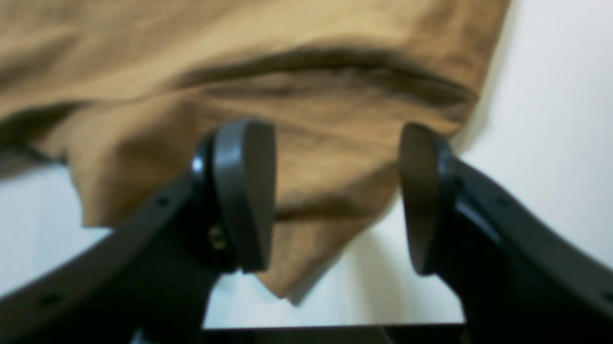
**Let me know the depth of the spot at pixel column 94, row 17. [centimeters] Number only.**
15.9

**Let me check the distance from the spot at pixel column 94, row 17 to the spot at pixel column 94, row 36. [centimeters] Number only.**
0.8

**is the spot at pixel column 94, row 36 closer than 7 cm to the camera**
no

